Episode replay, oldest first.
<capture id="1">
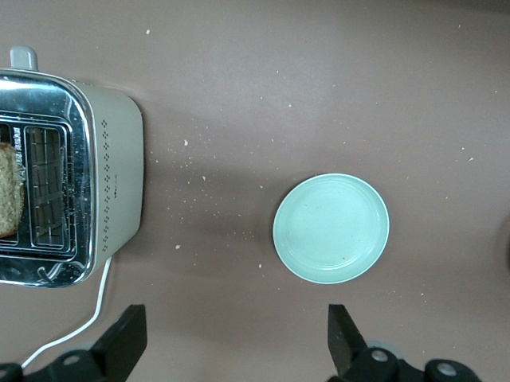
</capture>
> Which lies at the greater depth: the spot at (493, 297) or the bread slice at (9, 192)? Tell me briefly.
Farther: the spot at (493, 297)
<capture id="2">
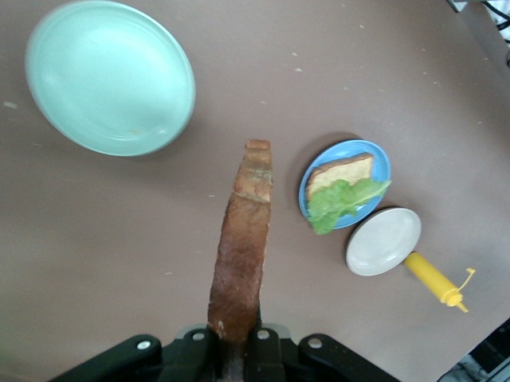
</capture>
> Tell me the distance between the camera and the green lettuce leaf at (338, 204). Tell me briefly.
Close to 60.6 cm.
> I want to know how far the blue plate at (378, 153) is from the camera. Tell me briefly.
Depth: 60.6 cm.
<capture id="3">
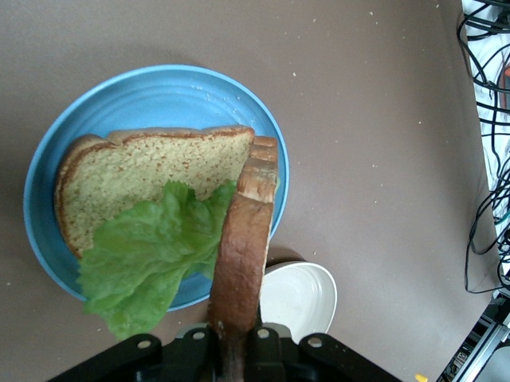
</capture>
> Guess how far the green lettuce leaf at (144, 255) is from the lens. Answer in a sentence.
The green lettuce leaf at (144, 255) sits about 18.8 cm away.
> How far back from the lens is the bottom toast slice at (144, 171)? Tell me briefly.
20.4 cm or so.
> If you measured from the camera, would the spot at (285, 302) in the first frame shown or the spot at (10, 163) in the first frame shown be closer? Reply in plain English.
The spot at (10, 163) in the first frame shown, by the look of it.
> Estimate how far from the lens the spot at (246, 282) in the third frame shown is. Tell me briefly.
Around 11.4 cm.
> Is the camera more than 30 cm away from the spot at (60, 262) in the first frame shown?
yes
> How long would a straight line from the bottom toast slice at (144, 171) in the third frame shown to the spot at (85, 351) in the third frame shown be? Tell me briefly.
Roughly 17.8 cm.
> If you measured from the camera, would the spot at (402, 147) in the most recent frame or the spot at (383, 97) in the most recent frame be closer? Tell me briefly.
Closer: the spot at (383, 97) in the most recent frame
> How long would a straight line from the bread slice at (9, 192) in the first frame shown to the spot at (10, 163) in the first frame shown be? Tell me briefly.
Estimated: 3.3 cm.
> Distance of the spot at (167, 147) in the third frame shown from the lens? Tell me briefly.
20.7 cm.
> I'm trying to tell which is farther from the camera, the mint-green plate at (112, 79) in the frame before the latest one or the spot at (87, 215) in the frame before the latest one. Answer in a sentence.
The spot at (87, 215) in the frame before the latest one is the farther one.
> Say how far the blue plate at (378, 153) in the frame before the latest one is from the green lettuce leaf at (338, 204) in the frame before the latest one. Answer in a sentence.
They're about 12.7 cm apart.
